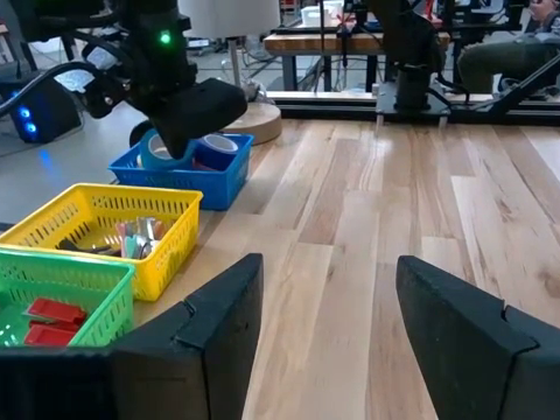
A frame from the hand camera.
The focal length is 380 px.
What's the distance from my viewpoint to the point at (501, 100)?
About 62.3 centimetres
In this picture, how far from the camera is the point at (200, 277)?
About 36.5 centimetres
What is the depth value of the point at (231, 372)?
About 7.5 centimetres
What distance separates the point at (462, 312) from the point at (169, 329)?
About 5.4 centimetres
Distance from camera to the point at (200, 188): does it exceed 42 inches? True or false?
False
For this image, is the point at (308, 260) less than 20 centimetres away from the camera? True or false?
False
